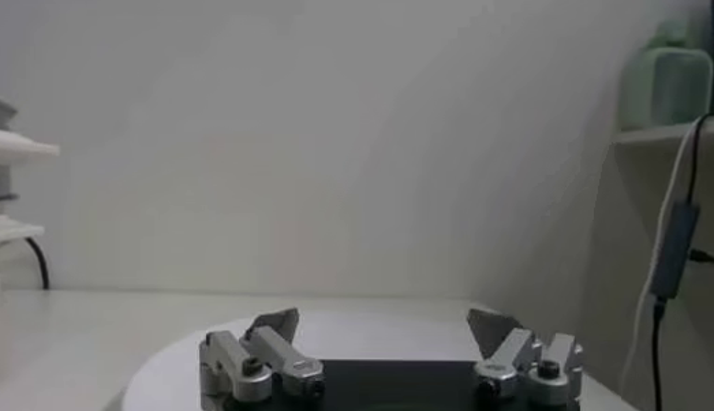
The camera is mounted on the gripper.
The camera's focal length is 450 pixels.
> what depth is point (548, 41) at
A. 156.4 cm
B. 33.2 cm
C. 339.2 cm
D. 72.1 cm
D
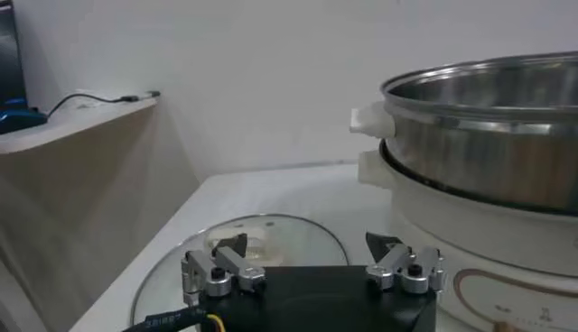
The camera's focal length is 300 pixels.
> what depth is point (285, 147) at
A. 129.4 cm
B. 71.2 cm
B
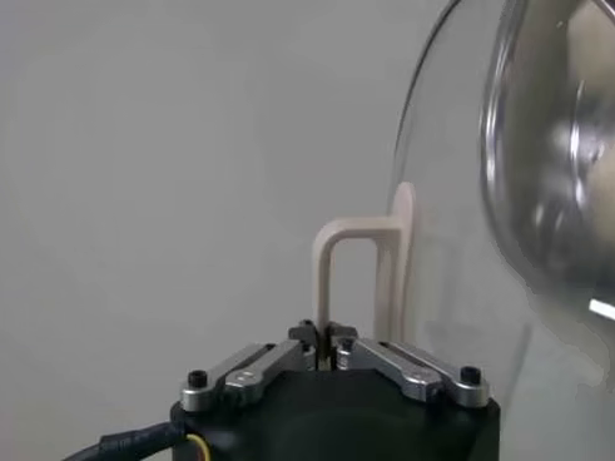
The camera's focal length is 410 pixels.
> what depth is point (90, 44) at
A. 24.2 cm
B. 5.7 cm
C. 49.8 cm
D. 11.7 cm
C
